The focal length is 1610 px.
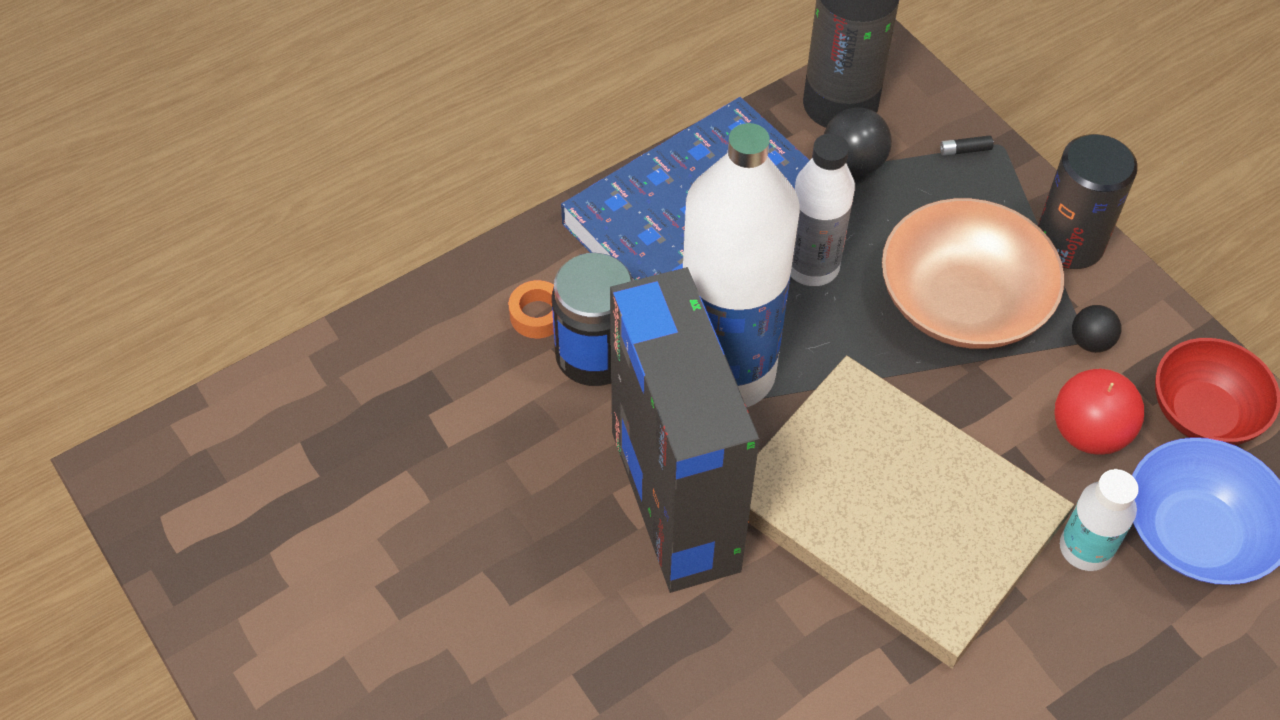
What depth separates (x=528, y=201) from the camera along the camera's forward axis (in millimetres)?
2668

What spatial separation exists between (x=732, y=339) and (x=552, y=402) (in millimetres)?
190

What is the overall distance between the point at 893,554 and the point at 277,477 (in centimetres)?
52.4

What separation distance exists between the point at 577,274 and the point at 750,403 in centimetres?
19.5

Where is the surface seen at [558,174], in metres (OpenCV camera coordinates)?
(-0.136, -0.310, 2.700)

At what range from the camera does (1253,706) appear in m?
1.27

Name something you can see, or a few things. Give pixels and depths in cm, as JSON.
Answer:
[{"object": "ball", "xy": [1096, 328], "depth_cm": 142.4}, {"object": "battery", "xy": [966, 145], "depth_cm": 157.3}]

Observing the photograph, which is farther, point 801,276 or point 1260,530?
point 801,276

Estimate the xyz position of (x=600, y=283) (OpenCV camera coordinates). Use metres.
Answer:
(-0.033, -0.064, 1.357)

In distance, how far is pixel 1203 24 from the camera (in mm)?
2901

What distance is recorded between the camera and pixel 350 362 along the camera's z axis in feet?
4.74

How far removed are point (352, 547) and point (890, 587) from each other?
0.45 m

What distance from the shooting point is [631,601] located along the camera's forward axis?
1320 millimetres

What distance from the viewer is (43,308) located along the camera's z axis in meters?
2.54

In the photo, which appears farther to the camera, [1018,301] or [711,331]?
[1018,301]

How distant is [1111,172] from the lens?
141.4 cm

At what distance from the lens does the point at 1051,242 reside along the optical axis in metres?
1.47
